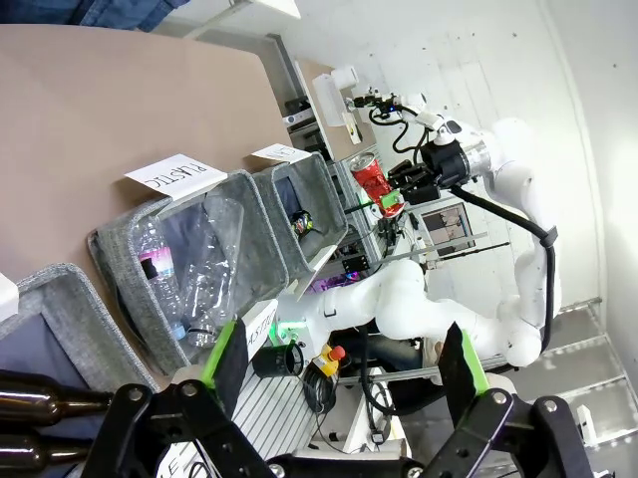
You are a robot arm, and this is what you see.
depth to the spot at pixel <89, 150> (m)	0.42
sensor-to-spot at pixel <262, 233> distance (m)	0.63
camera-nearest of the spot at pixel <598, 396> and the spot at pixel <568, 185>	spot at pixel <598, 396>
